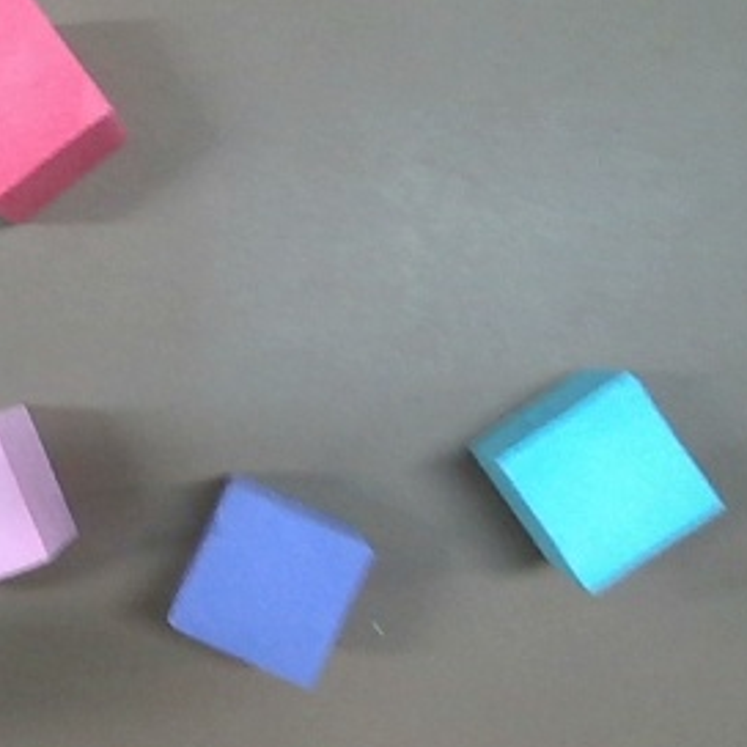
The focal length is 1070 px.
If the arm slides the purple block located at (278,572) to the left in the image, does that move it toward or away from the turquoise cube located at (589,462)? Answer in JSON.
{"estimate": "away from"}

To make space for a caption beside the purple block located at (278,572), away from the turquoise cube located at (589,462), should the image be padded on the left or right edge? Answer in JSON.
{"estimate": "left"}

